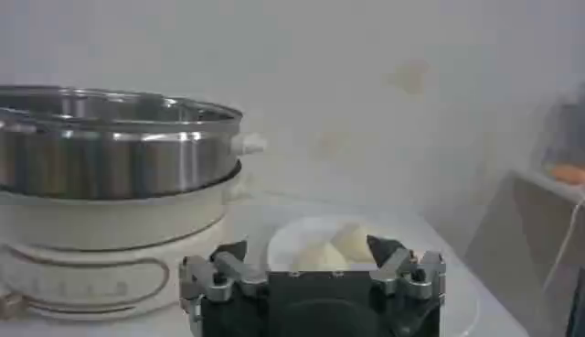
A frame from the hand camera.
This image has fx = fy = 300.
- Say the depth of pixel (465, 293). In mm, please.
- That's 416 millimetres.
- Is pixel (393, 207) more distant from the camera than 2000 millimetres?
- no
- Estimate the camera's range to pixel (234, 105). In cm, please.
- Its depth is about 70.5 centimetres.
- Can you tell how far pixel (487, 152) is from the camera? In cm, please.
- It's 74.3 centimetres away.
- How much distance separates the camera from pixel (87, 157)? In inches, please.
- About 10.2 inches.
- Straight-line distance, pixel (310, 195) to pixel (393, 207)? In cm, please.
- Roughly 21.7 centimetres in a straight line.
